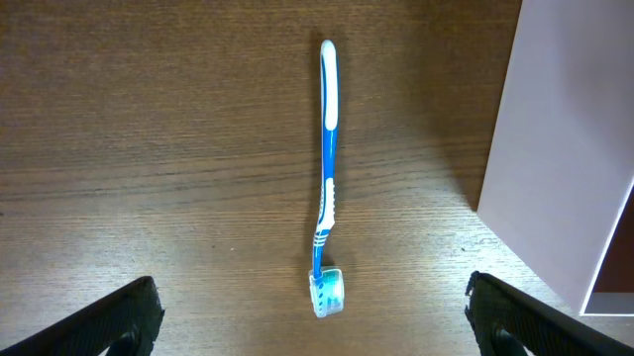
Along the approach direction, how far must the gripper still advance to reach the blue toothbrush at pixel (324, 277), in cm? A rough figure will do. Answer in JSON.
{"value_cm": 11}

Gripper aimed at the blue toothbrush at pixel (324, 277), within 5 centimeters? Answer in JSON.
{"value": false}

